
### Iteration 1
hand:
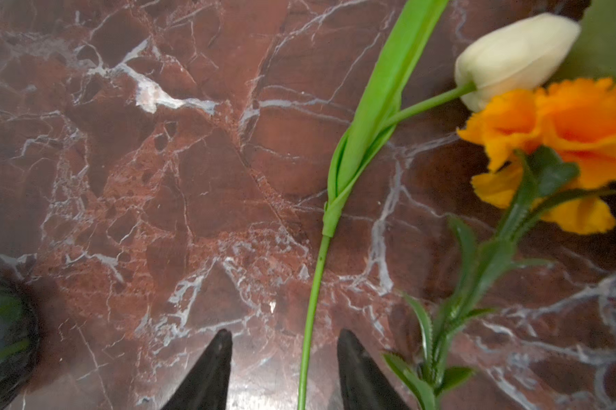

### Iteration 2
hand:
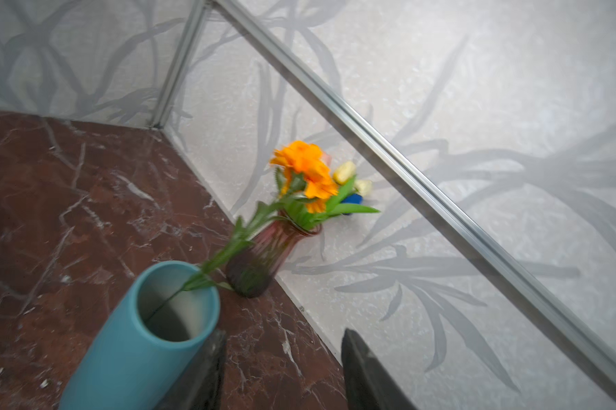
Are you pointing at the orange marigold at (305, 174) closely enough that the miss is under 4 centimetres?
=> yes
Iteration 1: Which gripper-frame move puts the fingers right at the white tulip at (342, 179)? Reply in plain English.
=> The move that takes the tool tip to the white tulip at (342, 179), in its own frame, is 3.6 centimetres to the right, 4.2 centimetres up and 6.2 centimetres forward.
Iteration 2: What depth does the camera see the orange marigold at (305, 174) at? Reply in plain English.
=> Measured from the camera, the orange marigold at (305, 174) is 22.9 centimetres away.
